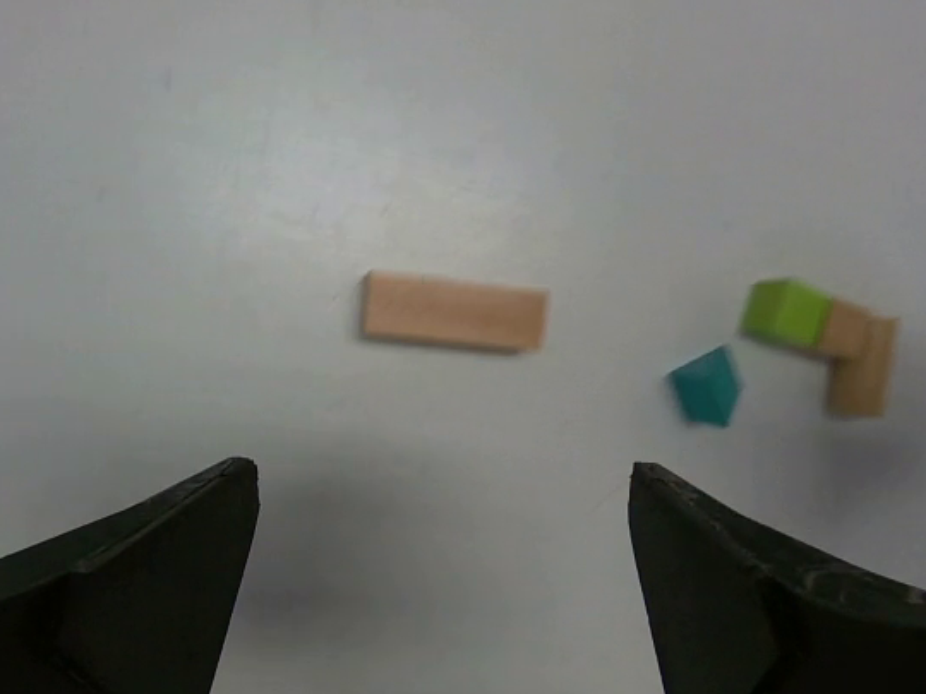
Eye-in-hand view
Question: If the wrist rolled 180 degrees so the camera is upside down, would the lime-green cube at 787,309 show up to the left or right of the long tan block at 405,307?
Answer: left

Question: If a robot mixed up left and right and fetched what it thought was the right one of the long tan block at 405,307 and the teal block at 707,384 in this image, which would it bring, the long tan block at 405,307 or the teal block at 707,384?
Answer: the long tan block

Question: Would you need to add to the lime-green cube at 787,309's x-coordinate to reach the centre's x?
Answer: no

